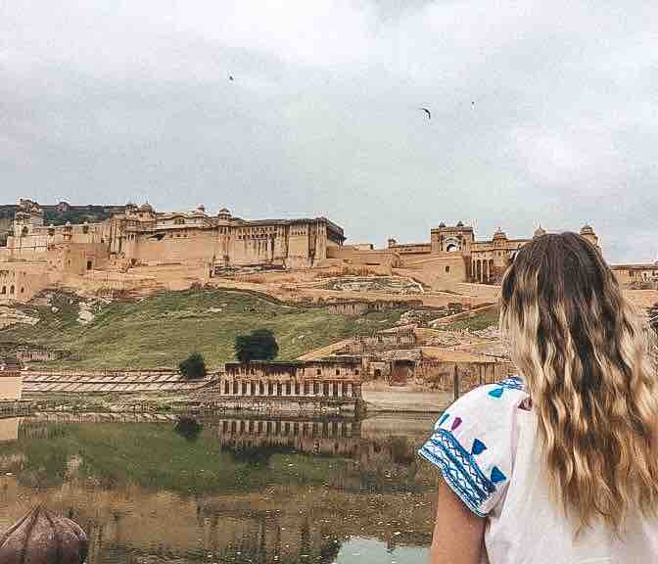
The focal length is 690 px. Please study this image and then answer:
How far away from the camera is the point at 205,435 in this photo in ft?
81.6

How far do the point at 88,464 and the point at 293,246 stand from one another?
50772mm

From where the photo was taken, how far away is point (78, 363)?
145ft

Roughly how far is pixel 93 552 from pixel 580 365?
32.2 ft

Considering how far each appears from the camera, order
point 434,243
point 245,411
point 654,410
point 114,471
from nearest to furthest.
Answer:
point 654,410
point 114,471
point 245,411
point 434,243

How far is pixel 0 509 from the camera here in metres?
12.8

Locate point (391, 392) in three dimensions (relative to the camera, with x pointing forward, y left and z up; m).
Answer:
(34.06, -3.07, -5.43)

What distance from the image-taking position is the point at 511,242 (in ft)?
205

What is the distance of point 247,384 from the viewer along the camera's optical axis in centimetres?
3534

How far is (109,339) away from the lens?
5178 centimetres

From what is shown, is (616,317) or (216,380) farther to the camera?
(216,380)

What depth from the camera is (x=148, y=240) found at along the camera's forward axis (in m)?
72.4

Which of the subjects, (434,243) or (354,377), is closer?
(354,377)

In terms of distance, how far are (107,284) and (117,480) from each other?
51.2 meters

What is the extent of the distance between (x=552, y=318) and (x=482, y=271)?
62456mm

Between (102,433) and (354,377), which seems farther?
(354,377)

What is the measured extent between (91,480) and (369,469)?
6693mm

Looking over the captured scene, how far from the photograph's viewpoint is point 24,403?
3306cm

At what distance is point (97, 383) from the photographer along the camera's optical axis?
127ft

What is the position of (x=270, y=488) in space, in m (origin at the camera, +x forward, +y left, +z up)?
(15.02, 1.27, -4.48)

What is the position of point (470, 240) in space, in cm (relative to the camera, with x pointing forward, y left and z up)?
(6569, -1345, 396)

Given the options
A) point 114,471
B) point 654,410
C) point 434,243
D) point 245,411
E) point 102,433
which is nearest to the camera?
point 654,410

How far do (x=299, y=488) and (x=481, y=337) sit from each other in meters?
29.0
